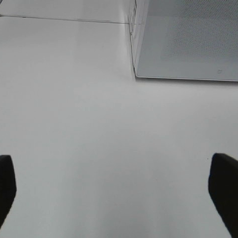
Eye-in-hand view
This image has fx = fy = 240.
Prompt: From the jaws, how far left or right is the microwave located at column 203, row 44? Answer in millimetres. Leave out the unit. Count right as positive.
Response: 177

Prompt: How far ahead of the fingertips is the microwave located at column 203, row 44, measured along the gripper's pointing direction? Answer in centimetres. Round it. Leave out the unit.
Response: 38

